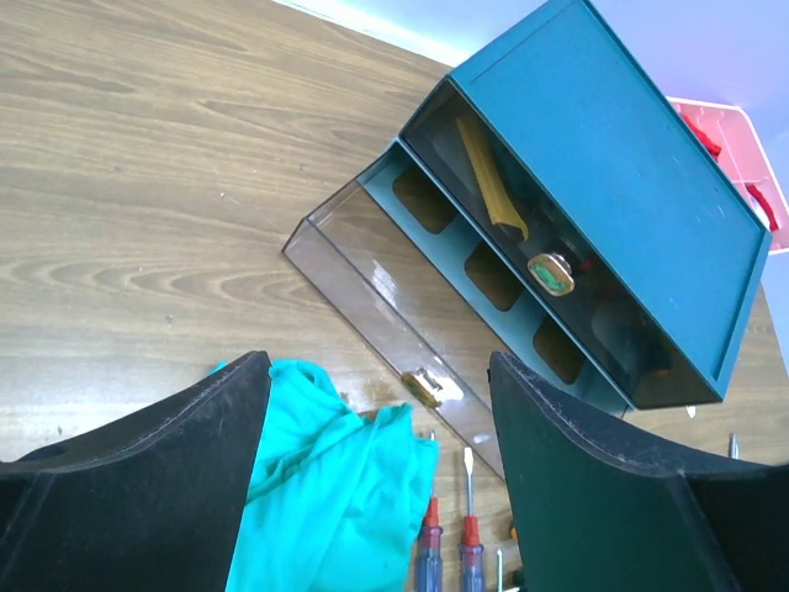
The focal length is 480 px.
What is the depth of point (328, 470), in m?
0.328
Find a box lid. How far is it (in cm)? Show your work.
Pixel: (557, 86)
Endpoints: (510, 30), (748, 315)
Apparent size = sqrt((748 - 510)^2 + (315 - 30)^2) = 371 px
Actual size ≈ 32.1 cm
Depth = focal length * actual size / apparent size = 480 * 32.1 / 371 = 41.5 cm
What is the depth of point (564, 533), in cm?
8.6
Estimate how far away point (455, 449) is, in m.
0.439
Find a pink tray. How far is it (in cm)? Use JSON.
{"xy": [727, 123], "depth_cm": 73.2}
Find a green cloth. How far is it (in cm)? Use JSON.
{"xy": [338, 496], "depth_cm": 32.2}
